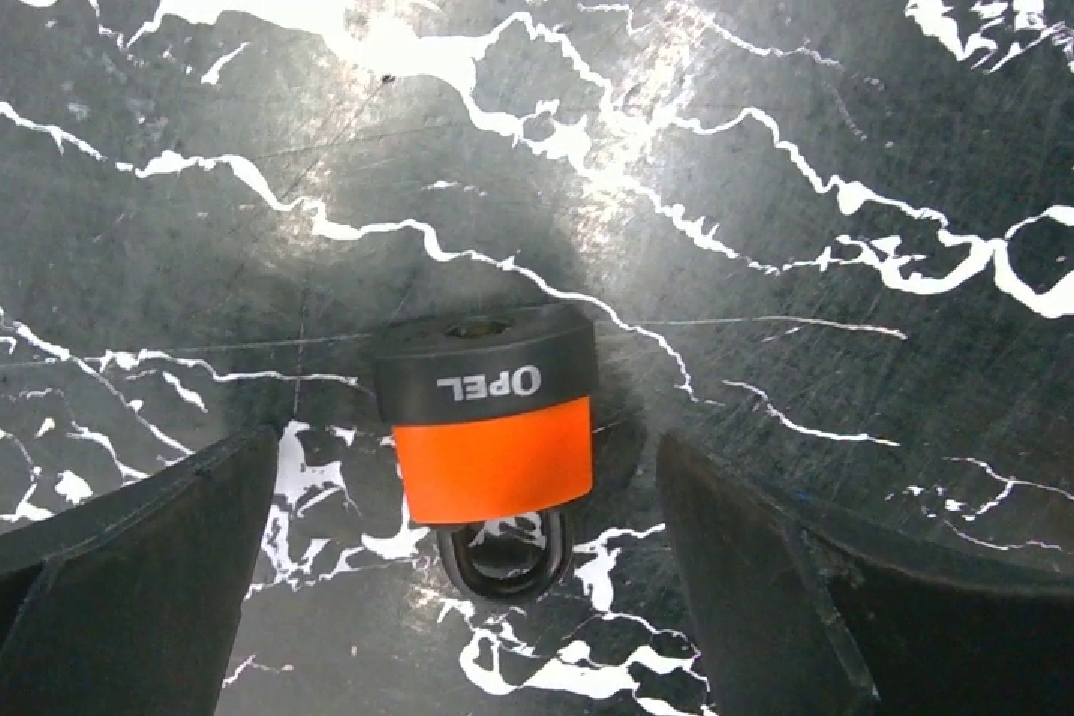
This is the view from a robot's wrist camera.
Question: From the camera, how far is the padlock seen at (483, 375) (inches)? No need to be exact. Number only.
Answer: 5

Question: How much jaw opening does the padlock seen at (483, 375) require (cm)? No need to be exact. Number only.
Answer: 4

